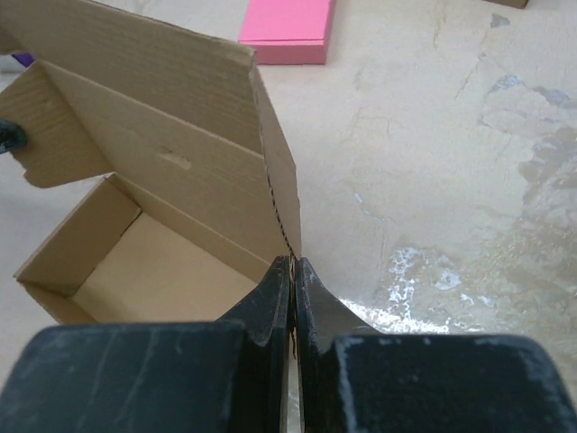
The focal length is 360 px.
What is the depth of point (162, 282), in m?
0.269
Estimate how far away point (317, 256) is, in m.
0.264
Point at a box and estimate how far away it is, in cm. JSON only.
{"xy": [287, 32], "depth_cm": 31.9}
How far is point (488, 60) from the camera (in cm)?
30.2
